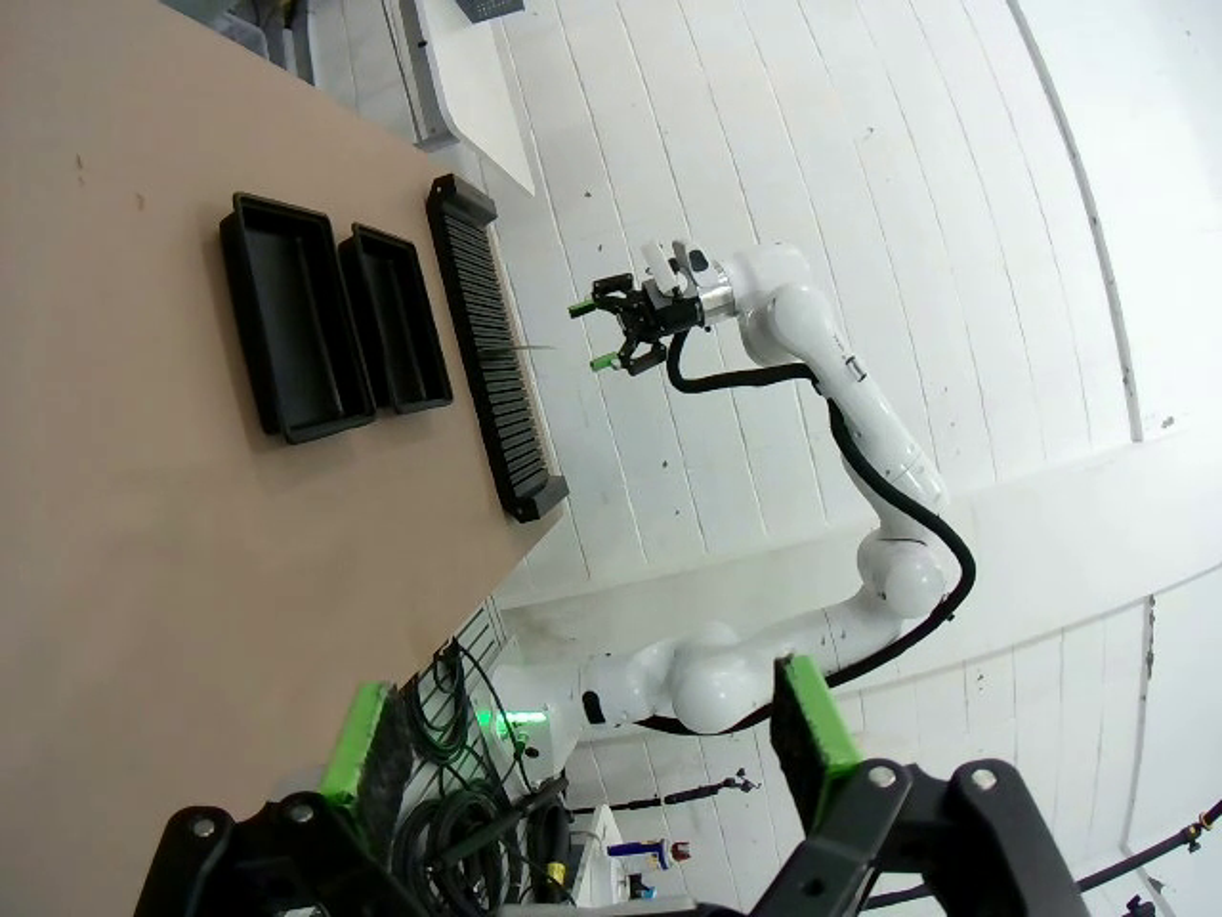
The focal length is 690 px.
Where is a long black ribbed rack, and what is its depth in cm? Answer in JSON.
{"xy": [461, 211], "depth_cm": 90.6}
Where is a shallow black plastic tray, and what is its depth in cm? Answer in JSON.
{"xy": [281, 266], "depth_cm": 50.8}
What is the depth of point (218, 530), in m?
0.388
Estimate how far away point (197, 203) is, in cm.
41.1
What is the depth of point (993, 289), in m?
1.849
